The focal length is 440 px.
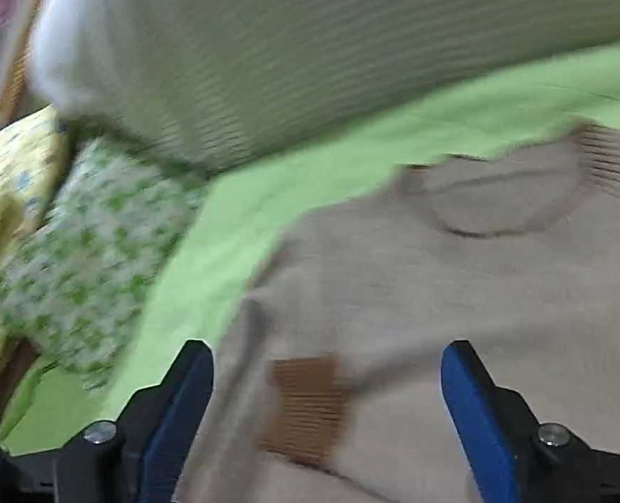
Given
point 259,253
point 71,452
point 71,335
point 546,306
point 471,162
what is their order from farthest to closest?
point 71,335, point 259,253, point 471,162, point 546,306, point 71,452

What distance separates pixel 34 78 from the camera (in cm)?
51.6

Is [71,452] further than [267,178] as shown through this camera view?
No

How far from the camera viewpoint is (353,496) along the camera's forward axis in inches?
9.80

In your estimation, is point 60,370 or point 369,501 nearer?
point 369,501

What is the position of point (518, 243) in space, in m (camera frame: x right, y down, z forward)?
(0.127, -0.005, 0.248)

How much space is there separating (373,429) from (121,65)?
437mm

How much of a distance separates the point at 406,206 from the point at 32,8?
857 mm

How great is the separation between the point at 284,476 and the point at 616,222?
11.01 inches

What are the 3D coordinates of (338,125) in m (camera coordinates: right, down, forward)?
(0.027, -0.119, 0.403)

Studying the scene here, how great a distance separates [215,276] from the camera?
457 mm

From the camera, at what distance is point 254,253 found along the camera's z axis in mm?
423

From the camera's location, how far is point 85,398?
542mm

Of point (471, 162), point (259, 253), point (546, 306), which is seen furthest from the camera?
point (259, 253)

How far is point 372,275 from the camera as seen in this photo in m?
0.325

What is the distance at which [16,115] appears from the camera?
1.013 metres

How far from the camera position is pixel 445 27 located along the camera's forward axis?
0.940 feet

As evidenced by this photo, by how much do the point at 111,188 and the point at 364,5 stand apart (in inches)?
16.28

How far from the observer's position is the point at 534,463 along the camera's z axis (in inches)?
2.66

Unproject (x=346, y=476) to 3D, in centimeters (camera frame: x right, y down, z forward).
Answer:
(2.2, 14.5, 25.6)

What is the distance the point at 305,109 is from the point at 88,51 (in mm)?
269

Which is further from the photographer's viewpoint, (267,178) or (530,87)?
(267,178)

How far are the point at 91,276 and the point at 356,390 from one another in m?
0.419
